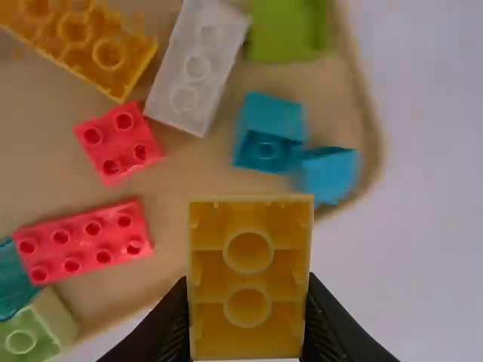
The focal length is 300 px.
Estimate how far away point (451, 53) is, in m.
0.191
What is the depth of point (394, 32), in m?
0.181
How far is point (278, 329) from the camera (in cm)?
8.6
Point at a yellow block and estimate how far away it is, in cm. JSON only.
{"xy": [249, 227], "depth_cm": 7.8}
